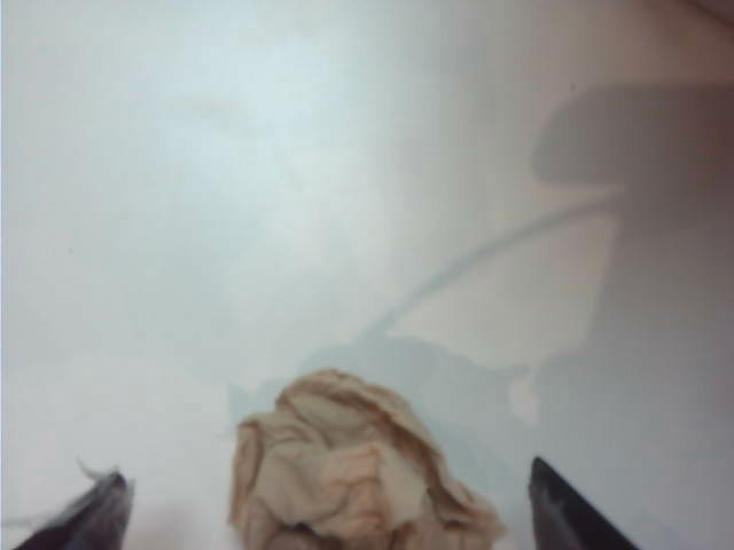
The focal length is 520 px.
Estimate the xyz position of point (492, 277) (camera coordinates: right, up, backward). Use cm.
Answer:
(3.4, 0.0, -15.2)

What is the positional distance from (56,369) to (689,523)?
0.180 meters

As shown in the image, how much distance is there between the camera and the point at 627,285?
15.6 centimetres

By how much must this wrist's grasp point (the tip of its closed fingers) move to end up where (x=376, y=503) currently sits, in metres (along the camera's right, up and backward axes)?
(0.009, -0.009, -0.013)

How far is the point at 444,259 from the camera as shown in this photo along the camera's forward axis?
0.151 metres

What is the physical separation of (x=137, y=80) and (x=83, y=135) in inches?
0.84

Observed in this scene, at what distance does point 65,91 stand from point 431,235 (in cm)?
11.0

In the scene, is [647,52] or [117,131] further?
[647,52]

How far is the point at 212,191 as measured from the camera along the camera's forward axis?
0.146 meters

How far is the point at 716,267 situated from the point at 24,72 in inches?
8.22

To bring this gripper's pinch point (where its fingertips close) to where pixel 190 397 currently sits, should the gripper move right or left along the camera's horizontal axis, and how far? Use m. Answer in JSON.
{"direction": "left", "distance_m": 0.040}

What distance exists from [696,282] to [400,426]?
0.106 m

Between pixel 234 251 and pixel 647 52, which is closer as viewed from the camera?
pixel 234 251

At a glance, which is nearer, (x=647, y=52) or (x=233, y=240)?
(x=233, y=240)

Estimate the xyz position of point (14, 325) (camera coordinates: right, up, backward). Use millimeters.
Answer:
(-95, -13, -137)

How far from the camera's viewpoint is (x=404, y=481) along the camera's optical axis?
0.108 m

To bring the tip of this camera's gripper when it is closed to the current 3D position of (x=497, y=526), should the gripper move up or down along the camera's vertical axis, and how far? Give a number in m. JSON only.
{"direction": "down", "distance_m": 0.029}

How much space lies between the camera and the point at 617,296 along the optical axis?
155mm

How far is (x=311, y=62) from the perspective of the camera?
0.153m

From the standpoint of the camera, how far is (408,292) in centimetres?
14.9

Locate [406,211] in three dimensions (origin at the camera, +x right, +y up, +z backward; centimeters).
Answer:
(0.9, 1.9, -15.1)

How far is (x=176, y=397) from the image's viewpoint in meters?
0.139

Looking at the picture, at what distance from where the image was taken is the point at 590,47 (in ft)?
0.536

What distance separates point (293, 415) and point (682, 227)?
0.128m

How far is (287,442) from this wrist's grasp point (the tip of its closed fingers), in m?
0.025
